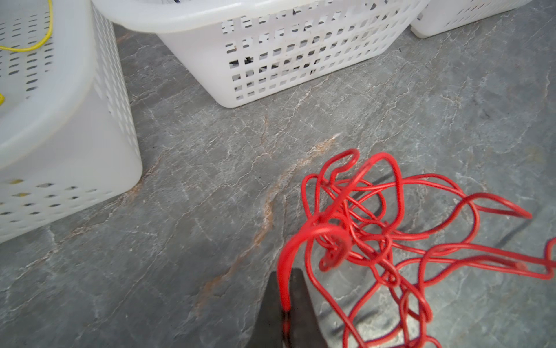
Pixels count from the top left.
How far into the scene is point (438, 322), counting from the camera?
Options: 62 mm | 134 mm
134 mm

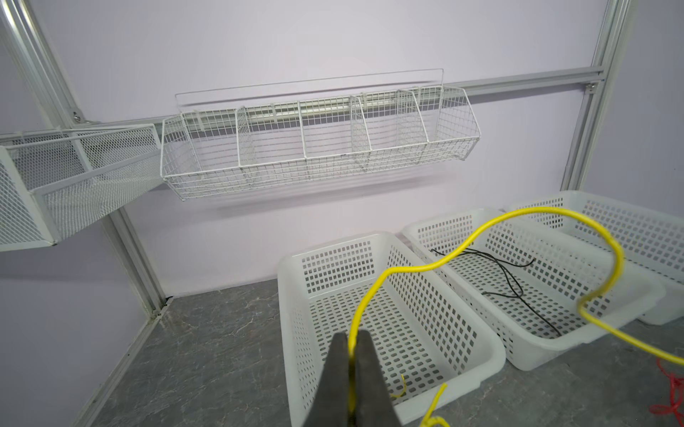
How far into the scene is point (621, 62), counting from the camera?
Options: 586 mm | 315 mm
586 mm

